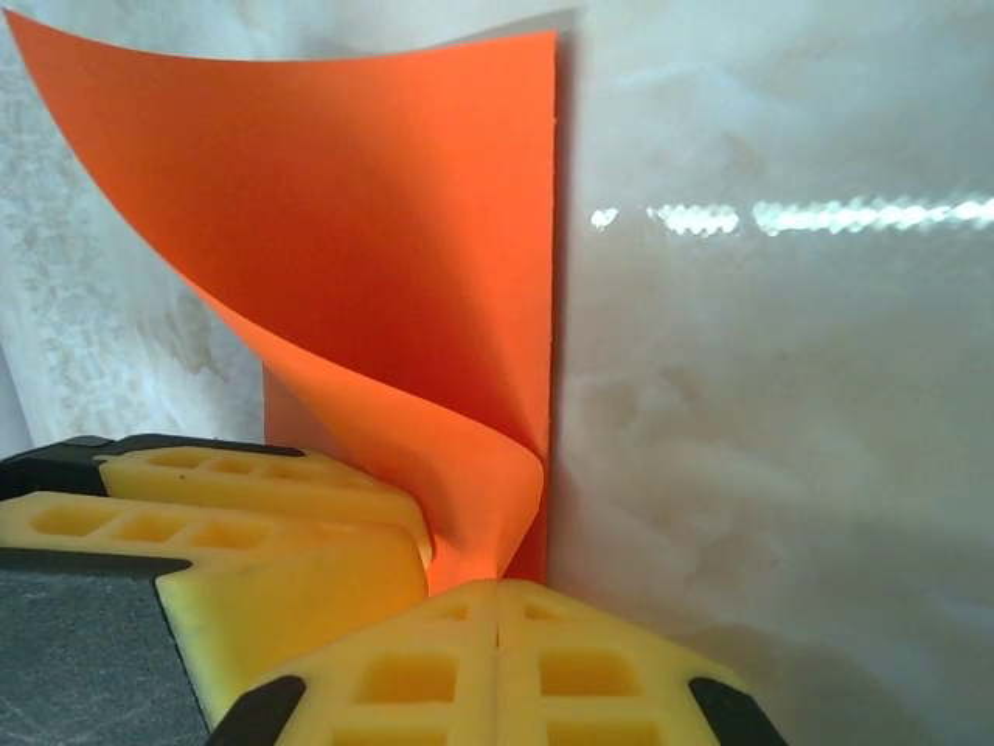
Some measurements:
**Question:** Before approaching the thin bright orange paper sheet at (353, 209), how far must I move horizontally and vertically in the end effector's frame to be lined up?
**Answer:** 2.4 cm left; 5.5 cm up.

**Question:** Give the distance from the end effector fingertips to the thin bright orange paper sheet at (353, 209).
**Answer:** 6.7 cm.

